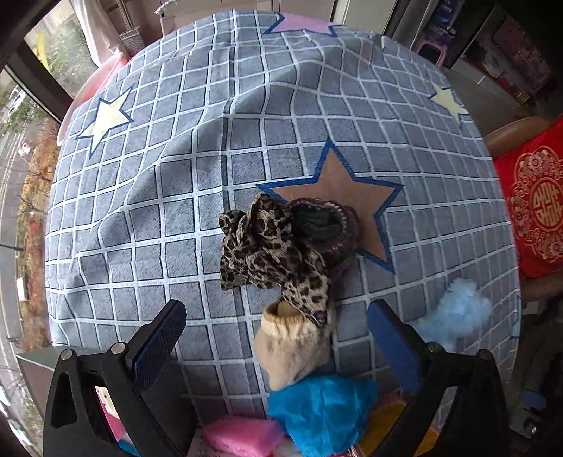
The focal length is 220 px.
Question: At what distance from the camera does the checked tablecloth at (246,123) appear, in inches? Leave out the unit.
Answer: 8.4

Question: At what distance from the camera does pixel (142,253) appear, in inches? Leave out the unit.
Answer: 7.7

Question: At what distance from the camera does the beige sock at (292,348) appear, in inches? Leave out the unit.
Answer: 6.1

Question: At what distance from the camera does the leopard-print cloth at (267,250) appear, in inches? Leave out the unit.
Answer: 5.0

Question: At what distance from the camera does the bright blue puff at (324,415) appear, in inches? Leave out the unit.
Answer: 5.1

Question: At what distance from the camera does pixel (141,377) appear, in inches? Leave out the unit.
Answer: 2.2

